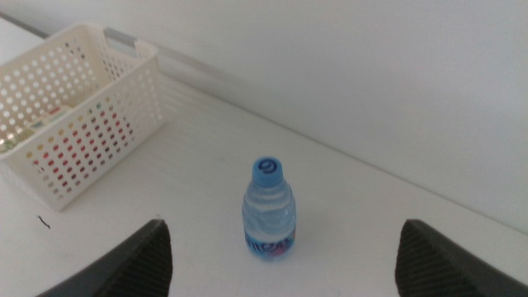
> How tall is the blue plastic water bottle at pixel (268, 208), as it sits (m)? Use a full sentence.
The blue plastic water bottle at pixel (268, 208) rises 0.168 meters from the work surface.
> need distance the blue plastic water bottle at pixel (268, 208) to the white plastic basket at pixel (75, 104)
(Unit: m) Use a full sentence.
distance from the blue plastic water bottle at pixel (268, 208) to the white plastic basket at pixel (75, 104) is roughly 0.473 meters
